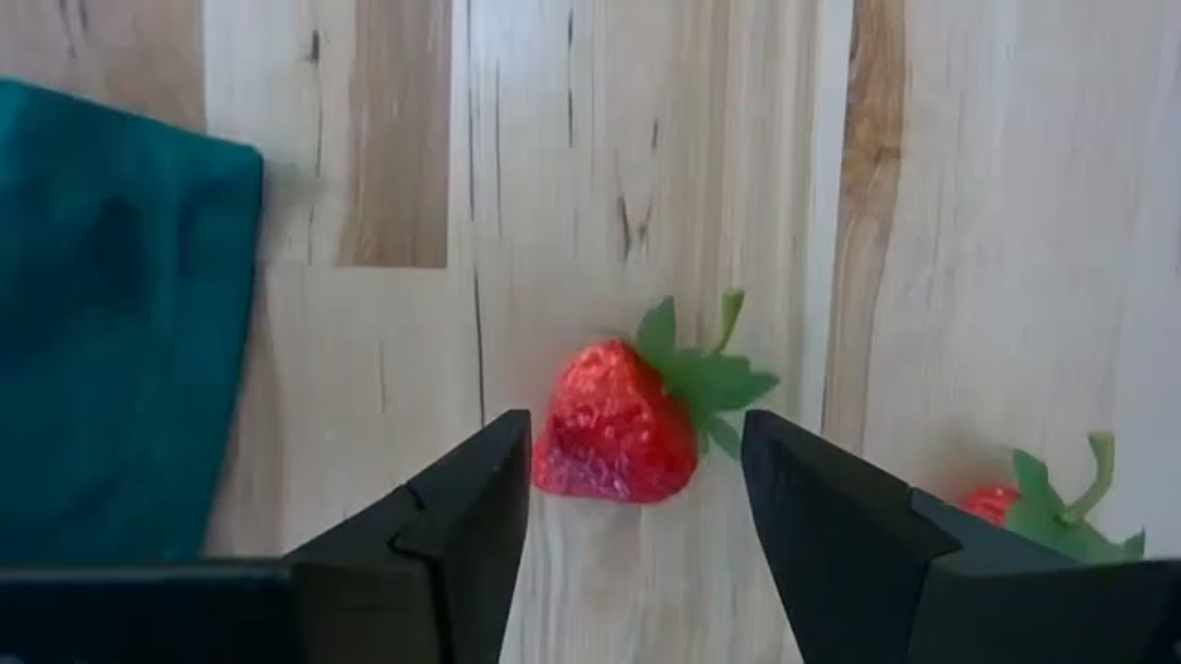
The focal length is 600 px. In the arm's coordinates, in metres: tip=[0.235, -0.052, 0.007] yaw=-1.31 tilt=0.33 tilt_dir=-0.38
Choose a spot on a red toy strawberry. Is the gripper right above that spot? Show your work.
Red toy strawberry: pixel (622, 419)
Where the gripper would land: (645, 437)
Offset right in the image ≈ -0.004 m
Offset up in the image ≈ 0.003 m
Image right, in the arm's axes = (cos(yaw), sin(yaw)) = (cos(-1.31), sin(-1.31)) = (0.258, -0.966)
Image up, in the arm's axes = (-sin(yaw), cos(yaw)) = (0.966, 0.258)
Move = offset right × image right + offset up × image up = -0.004 × (0.258, -0.966) + 0.003 × (0.966, 0.258) = (0.002, 0.005) m
Goal = tip + move = (0.235, -0.052) + (0.002, 0.005) = (0.237, -0.047) m
Length of the move = √(0.002² + 0.005²) = 0.005 m
Lined up (within 0.02 m)? 0.005 < 0.02, so yes
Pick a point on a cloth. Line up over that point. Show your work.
Cloth: pixel (113, 314)
Where the gripper would land: (645, 437)
Offset right in the image ≈ -0.094 m
Offset up in the image ≈ 0.024 m
Image right, in the arm's axes = (cos(yaw), sin(yaw)) = (cos(-1.31), sin(-1.31)) = (0.258, -0.966)
Image up, in the arm's axes = (-sin(yaw), cos(yaw)) = (0.966, 0.258)
Move = offset right × image right + offset up × image up = -0.094 × (0.258, -0.966) + 0.024 × (0.966, 0.258) = (-0.001, 0.097) m
Goal = tip + move = (0.235, -0.052) + (-0.001, 0.097) = (0.234, 0.045) m
Length of the move = √((-0.001)² + 0.097²) = 0.097 m
Lined up before the move (within 0.02 m)? 0.097 ≥ 0.02, so no
